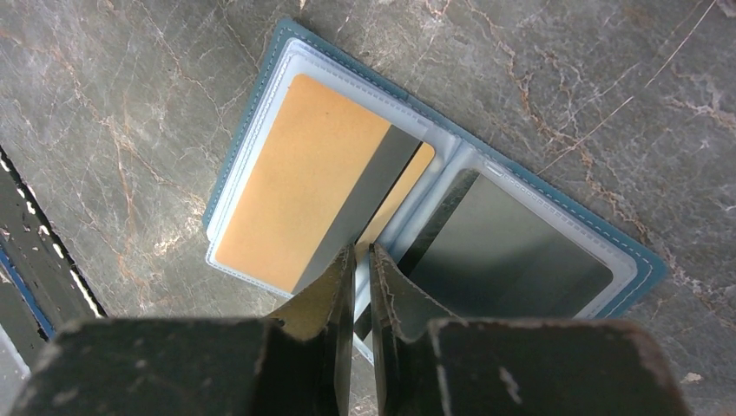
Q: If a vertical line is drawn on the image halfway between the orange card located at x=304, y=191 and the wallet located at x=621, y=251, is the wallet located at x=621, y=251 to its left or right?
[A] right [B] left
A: A
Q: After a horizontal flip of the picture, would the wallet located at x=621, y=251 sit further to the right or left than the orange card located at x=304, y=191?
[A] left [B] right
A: A
